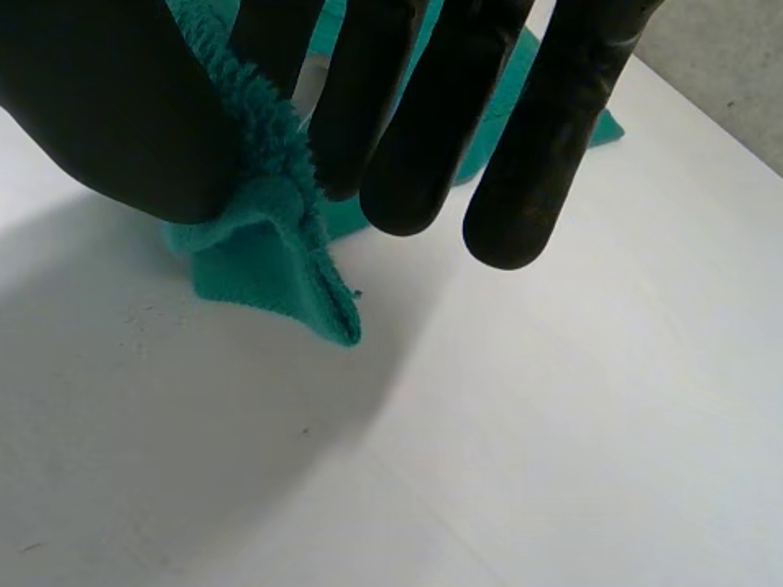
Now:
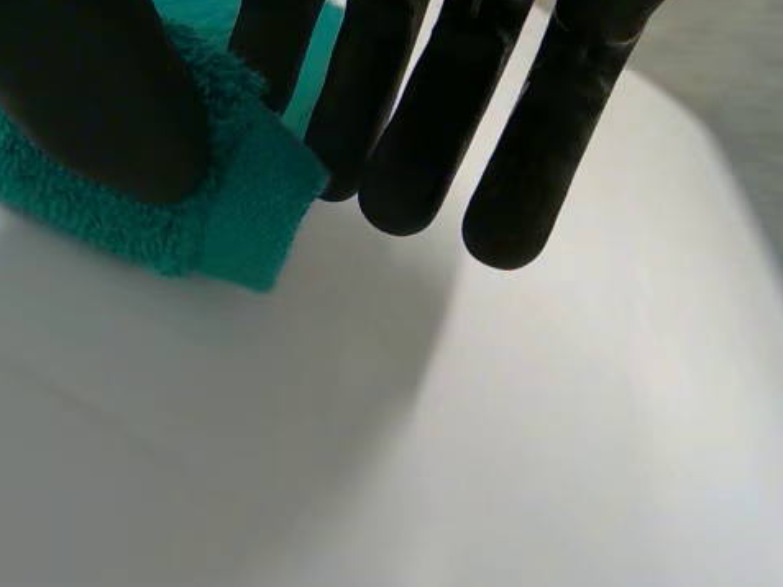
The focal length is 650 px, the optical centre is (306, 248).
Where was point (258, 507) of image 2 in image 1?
out of view
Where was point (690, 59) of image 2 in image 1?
out of view
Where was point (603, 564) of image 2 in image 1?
out of view
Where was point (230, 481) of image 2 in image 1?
out of view
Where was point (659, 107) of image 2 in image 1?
out of view
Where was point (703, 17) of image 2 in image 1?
out of view
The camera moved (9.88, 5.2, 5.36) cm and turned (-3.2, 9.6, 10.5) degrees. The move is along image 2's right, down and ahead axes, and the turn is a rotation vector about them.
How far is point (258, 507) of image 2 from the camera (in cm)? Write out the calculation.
Same point in image 1: out of view, so can't triangulate
Depth by eye ≈ 15.4 cm
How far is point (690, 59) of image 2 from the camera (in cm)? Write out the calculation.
Same point in image 1: out of view, so can't triangulate
Depth by eye ≈ 53.8 cm
